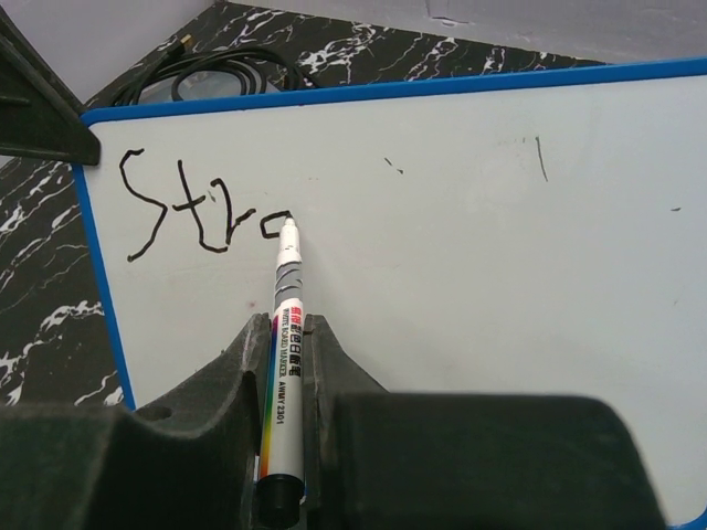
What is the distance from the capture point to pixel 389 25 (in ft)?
1.975

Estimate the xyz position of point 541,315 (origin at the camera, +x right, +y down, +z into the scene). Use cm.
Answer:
(8.1, 2.2, 21.4)

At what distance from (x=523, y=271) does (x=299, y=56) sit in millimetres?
474

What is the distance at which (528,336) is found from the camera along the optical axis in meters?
0.218

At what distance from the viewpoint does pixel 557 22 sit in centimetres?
51.6

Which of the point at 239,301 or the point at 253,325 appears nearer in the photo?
the point at 253,325

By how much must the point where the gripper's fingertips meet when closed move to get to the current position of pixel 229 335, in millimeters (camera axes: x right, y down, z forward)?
(-41, 16, 86)

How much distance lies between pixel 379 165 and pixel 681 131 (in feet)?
0.364

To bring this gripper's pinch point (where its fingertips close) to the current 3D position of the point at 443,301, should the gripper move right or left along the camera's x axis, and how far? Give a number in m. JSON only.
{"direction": "right", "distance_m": 0.061}

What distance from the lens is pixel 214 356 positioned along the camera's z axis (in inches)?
9.39

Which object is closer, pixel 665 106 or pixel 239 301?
pixel 665 106

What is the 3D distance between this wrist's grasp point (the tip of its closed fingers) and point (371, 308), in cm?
8.0

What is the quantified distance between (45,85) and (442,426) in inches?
9.08

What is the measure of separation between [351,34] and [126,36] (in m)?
0.331

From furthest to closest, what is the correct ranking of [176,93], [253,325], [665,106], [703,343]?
[176,93] → [703,343] → [665,106] → [253,325]

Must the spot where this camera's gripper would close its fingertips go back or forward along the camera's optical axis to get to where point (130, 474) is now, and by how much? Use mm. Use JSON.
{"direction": "back", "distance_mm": 117}

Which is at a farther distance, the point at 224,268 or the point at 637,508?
the point at 224,268

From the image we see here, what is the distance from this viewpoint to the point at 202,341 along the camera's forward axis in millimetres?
237

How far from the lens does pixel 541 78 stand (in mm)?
185

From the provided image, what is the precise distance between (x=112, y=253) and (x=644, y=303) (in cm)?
24.1

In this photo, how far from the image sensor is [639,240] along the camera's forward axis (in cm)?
19.9

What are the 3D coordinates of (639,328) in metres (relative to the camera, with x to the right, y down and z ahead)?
(0.119, 0.027, 0.210)

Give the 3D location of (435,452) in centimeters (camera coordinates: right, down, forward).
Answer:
(0.5, 1.2, 3.2)

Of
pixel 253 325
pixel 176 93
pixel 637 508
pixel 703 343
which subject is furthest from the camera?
pixel 176 93

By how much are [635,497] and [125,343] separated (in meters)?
0.252

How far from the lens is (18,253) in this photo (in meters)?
0.434

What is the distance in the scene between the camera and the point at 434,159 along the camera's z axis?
20.0cm
